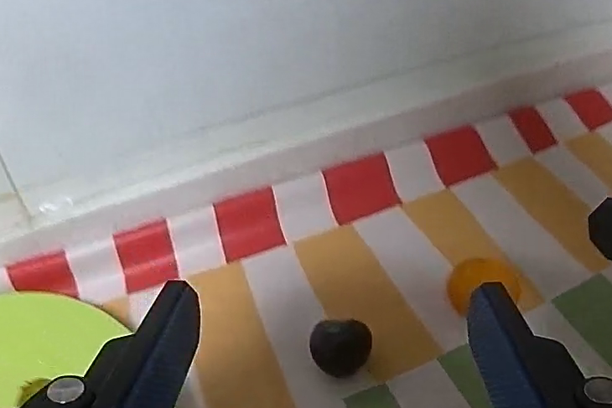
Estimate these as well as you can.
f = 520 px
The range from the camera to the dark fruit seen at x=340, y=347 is 214 millimeters.
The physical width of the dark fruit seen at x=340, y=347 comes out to 27 millimeters.
